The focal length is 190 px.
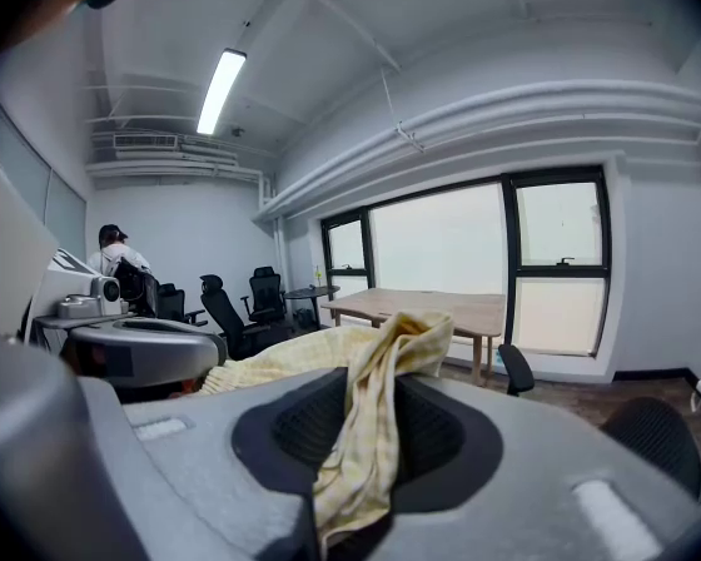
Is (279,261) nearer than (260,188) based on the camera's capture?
No

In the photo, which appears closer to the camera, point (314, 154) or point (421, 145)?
point (421, 145)

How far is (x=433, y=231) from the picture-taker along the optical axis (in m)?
1.958

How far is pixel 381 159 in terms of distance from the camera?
1564 millimetres

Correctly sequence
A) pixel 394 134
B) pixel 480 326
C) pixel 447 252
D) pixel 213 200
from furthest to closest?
1. pixel 213 200
2. pixel 447 252
3. pixel 394 134
4. pixel 480 326

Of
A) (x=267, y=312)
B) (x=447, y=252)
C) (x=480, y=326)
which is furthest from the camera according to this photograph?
(x=267, y=312)

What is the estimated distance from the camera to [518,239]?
1.324m

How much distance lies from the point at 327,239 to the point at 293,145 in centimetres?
178.0

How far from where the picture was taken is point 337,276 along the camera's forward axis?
3.178m

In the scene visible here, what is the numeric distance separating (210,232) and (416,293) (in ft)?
10.980

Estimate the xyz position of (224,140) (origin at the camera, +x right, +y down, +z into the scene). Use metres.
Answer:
(-2.194, -2.364, 2.486)

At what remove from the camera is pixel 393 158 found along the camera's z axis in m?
1.559

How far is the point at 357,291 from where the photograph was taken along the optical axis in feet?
9.503

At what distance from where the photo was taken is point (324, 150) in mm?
2311

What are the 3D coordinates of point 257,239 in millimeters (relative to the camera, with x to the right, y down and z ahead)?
(-1780, -767, 3391)

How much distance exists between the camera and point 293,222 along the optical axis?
10.883ft

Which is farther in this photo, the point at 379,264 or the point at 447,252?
the point at 379,264

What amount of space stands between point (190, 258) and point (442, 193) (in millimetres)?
3750

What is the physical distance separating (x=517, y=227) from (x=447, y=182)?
2.650 feet

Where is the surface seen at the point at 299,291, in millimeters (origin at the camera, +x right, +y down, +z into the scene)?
(-755, 158, 2777)

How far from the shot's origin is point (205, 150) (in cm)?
226.6

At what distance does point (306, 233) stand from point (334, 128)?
65.43 inches

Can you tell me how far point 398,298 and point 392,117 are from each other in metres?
1.870
